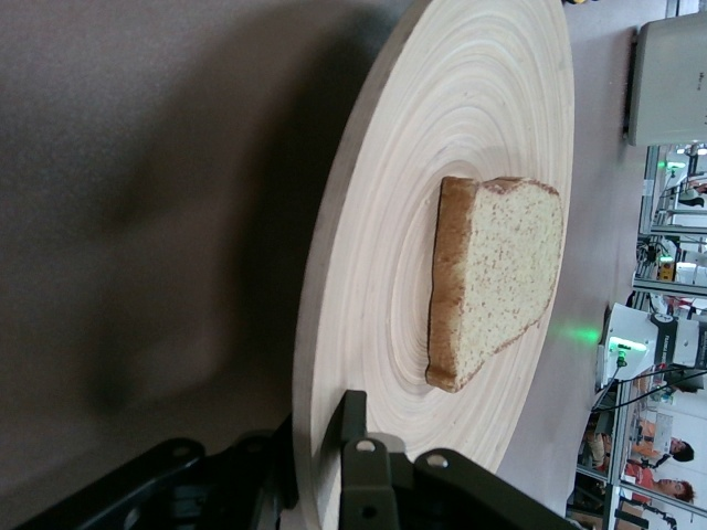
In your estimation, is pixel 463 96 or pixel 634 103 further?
pixel 634 103

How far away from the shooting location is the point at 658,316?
104.4 cm

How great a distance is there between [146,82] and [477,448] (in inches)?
11.77

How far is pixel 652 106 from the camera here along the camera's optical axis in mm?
883

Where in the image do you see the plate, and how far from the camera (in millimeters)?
(485, 112), 229 millimeters

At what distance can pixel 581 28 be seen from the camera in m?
0.519

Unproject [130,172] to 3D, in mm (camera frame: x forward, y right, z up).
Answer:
(120, -64, 27)

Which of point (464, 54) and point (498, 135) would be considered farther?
point (498, 135)

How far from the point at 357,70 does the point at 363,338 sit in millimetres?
120

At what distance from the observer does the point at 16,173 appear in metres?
0.099

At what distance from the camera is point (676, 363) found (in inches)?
39.98

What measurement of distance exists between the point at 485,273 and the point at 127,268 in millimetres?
179

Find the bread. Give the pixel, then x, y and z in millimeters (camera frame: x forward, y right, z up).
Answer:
(497, 277), at (250, 82, -5)

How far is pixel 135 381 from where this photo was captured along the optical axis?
0.129m

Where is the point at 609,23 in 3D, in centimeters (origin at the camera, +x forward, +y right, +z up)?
(66.1, 39.3, 38.3)

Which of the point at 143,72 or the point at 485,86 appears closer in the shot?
the point at 143,72

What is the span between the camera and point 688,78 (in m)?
0.833

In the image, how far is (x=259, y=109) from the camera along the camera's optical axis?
153mm

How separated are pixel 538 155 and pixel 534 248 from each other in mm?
68
